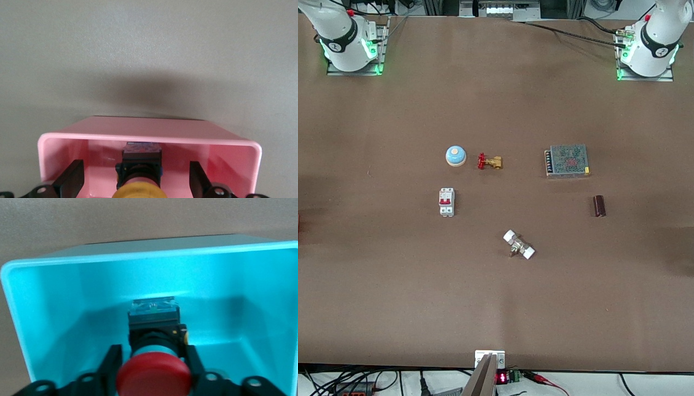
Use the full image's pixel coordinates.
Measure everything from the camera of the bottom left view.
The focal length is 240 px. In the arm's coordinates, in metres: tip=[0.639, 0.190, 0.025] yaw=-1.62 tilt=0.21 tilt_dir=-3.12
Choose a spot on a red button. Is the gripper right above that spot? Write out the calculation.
Red button: at (155, 385)
Going straight down, the gripper lands at: (156, 326)
Gap right in the picture ≈ 0.003 m
Gap up in the picture ≈ 0.017 m, ignoring height (the point only appears below the landing spot because of the viewpoint)
Picture right, in the arm's axes = (cos(yaw), sin(yaw)) = (cos(-1.62), sin(-1.62)) = (-0.049, -0.999)
Picture up, in the arm's axes = (-sin(yaw), cos(yaw)) = (0.999, -0.049)
Move = gap right × picture right + gap up × picture up = 0.003 × (-0.049, -0.999) + 0.017 × (0.999, -0.049) = (0.017, -0.004) m
Target = tip + move = (0.639, 0.190) + (0.017, -0.004) = (0.656, 0.186) m
Distance to move = √(0.017² + (-0.004)²) = 0.017 m
Lined up (within 0.02 m)? 0.017 < 0.02, so yes
